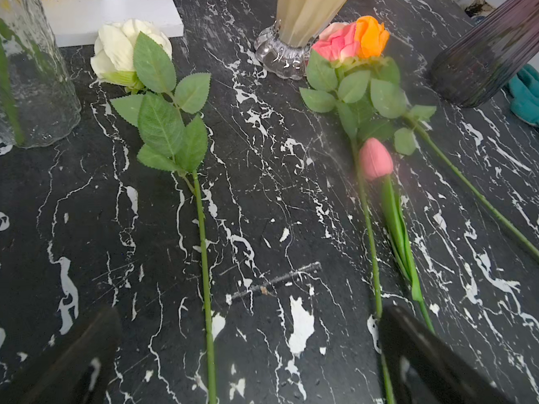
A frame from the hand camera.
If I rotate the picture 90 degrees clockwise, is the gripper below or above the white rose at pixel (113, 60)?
Below
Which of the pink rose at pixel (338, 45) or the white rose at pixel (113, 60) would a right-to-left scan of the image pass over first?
The pink rose
